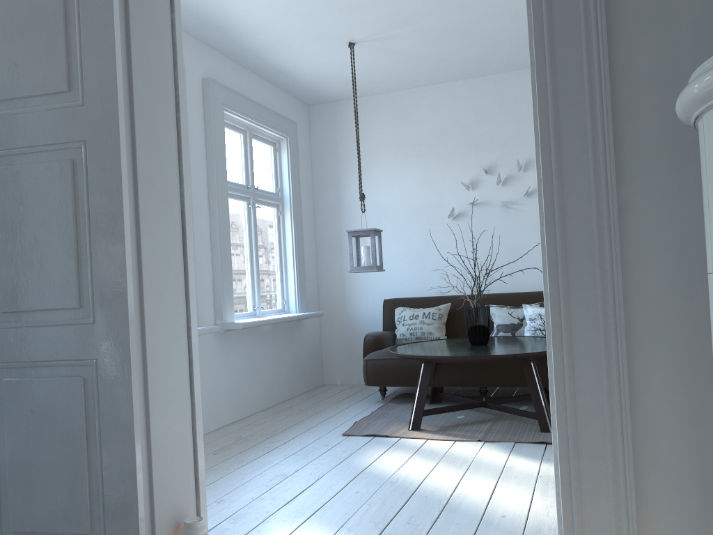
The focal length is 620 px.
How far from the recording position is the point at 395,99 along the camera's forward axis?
5910mm

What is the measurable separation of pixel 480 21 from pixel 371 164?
1.88 metres

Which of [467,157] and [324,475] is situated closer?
[324,475]

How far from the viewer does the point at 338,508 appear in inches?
106

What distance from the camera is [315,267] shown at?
616 cm

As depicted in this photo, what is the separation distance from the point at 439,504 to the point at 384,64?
3.75 meters

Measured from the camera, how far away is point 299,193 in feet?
18.9

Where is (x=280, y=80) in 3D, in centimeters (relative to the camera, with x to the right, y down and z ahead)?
(-67, -175, 544)

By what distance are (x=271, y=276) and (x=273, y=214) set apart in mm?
570

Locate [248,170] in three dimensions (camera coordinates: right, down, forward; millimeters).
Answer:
(-901, -903, 5137)

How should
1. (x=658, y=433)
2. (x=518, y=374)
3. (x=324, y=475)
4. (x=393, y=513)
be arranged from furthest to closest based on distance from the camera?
(x=518, y=374) → (x=324, y=475) → (x=393, y=513) → (x=658, y=433)

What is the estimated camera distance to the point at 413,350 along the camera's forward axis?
429 centimetres

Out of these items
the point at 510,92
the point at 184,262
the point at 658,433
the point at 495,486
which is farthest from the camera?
the point at 510,92

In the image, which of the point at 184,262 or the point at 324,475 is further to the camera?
the point at 324,475

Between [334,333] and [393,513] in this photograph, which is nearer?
[393,513]

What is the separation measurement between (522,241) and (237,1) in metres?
3.09

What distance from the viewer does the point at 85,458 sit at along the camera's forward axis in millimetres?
2022

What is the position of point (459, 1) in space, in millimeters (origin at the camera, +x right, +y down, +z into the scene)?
(682, -1840, 4102)

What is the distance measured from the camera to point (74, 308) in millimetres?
2041

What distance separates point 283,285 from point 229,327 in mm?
1266

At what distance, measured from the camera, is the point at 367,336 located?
17.1 feet

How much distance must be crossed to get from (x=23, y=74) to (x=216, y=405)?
284cm

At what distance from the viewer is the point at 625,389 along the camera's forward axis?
1505mm
